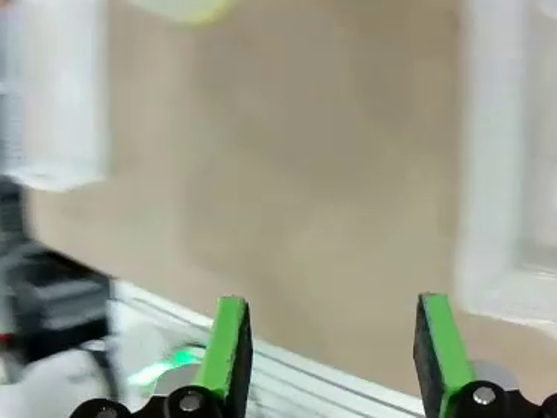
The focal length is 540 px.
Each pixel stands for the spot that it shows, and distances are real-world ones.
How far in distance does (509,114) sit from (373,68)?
0.124m

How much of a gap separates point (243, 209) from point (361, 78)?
0.194 m

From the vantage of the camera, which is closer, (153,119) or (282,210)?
(282,210)

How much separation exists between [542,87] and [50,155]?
745 millimetres

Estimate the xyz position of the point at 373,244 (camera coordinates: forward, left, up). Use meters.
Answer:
(0.468, -0.082, -0.032)

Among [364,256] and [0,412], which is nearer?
[364,256]

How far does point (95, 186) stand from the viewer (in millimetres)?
766

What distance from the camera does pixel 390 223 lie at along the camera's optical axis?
45.4 cm

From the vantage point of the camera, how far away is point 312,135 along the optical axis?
49.3cm

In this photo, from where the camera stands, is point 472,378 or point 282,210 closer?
point 472,378

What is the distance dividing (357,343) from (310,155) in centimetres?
18.1

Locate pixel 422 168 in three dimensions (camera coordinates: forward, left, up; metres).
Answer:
(0.425, -0.116, 0.032)

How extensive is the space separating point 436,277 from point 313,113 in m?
0.183

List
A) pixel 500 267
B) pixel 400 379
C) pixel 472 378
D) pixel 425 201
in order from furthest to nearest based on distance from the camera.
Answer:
pixel 400 379
pixel 425 201
pixel 500 267
pixel 472 378

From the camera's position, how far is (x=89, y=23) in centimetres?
67.6

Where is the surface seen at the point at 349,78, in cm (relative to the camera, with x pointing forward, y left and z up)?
(45.6, -6.1, 11.2)

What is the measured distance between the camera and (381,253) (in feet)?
1.524

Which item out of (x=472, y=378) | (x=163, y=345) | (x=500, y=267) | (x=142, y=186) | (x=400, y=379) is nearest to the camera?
(x=472, y=378)

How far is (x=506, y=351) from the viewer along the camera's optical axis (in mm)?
396

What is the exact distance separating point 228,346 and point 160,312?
0.859 meters

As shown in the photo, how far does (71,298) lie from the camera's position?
6.867 feet

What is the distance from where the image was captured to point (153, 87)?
63.6cm

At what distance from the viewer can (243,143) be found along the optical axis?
55.2 cm
